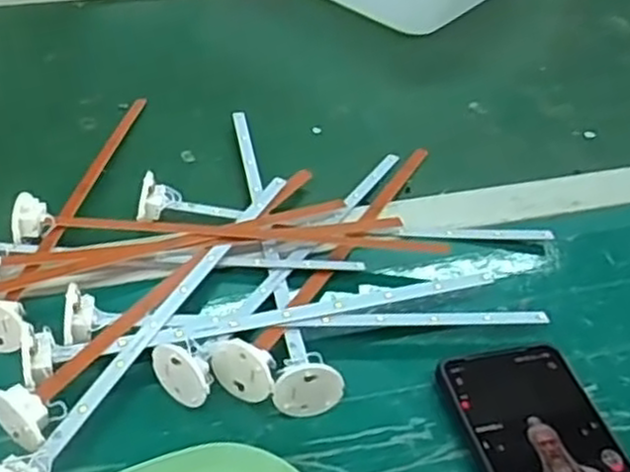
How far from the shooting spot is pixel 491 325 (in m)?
0.49

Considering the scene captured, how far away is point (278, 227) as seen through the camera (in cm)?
52.8

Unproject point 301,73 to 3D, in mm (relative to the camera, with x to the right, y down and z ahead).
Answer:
(-13, -155, 695)

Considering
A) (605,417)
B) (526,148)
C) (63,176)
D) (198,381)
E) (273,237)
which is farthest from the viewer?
(526,148)

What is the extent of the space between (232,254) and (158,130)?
182 millimetres

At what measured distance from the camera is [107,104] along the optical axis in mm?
641

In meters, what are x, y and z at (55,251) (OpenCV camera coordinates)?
(-0.172, 0.011, 0.473)

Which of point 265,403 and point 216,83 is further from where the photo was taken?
point 216,83

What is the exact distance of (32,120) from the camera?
2.013 feet

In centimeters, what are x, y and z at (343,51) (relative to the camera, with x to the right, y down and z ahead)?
(2.8, -18.5, 73.2)

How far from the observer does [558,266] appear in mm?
536

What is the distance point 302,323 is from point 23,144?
11.82 inches

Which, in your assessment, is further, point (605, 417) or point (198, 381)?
point (605, 417)

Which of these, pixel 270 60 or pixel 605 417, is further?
pixel 270 60

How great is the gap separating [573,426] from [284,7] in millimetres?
542

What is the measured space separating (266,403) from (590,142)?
0.40 metres

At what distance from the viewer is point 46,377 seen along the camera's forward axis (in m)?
0.40

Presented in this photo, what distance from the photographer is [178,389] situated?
0.42m

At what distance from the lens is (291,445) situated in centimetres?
41.8

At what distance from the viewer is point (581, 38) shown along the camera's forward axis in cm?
82.7

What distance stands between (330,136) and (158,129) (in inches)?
5.92

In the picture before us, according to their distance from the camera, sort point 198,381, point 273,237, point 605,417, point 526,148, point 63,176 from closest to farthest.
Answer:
point 198,381 < point 605,417 < point 273,237 < point 63,176 < point 526,148

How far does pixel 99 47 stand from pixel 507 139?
1.305 ft
